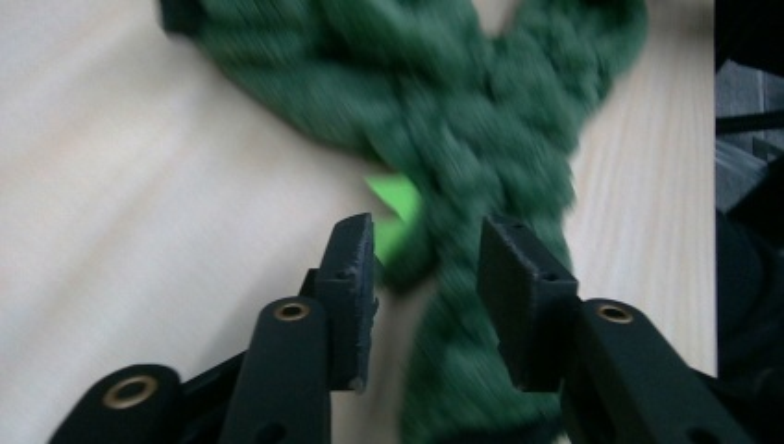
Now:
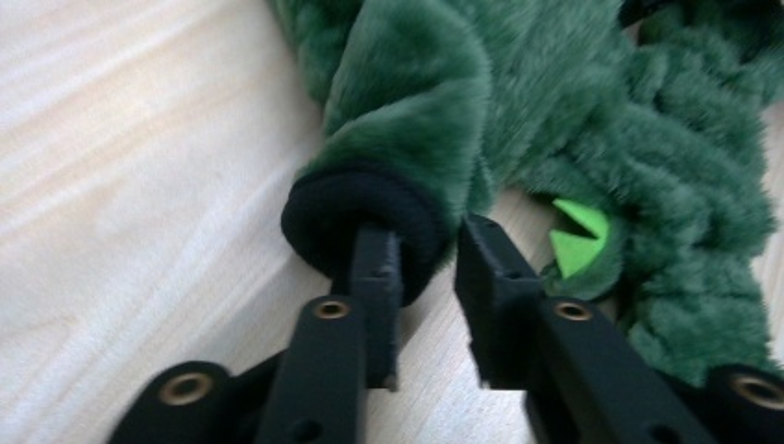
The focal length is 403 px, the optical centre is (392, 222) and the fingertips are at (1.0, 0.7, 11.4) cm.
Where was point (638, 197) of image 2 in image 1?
[440, 168]
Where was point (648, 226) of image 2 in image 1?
[444, 197]
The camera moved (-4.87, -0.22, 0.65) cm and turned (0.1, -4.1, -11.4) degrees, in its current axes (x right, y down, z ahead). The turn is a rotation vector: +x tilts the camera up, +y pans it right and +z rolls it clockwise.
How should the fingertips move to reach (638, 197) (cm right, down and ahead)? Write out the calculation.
Same point in image 1: (440, 168)
Lens distortion: small
Corrected for the turn = (440, 168) rotated by (-0.1, 4.1, 11.4) degrees = (479, 182)
Shift in x = 479 − 638 = -159 px
Pixels from centre = 479 − 392 = 87 px
Depth = (focal length × move right − pixels from centre × move ahead) / shift = (403 × (-4.87) − 87 × 0.65) / (-159) = (-1962.61 − 56.55) / (-159) = -2019.16 / (-159) = 12.7 cm
Right of the camera = (x − centre x) × depth / focal length = (638 − 392) × 12.7 / 403 = 7.8 cm
Down from the camera = (y − centre y) × depth / focal length = (197 − 222) × 12.7 / 403 = -0.8 cm
From the fingertips = (right, down, depth) − fingertips = (7.8, -0.8, 12.7) − (1.0, 0.7, 11.4) = (6.8, -1.5, 1.3) cm
Would closing now pinch that exact spot? no
